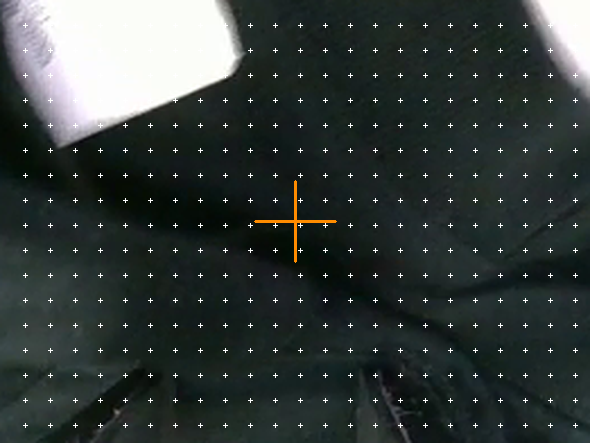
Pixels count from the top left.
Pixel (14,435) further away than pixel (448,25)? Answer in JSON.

{"value": true}

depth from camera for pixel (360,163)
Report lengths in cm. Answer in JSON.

{"value_cm": 11.9}

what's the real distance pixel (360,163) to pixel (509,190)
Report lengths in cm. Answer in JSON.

{"value_cm": 2.1}

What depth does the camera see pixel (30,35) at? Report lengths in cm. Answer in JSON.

{"value_cm": 11.1}

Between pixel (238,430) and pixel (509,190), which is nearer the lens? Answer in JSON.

{"value": "pixel (509,190)"}

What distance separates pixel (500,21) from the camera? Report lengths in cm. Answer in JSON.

{"value_cm": 10.8}

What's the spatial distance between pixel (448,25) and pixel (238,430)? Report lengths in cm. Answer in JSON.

{"value_cm": 7.4}

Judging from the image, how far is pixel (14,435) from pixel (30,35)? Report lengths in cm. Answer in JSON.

{"value_cm": 6.7}

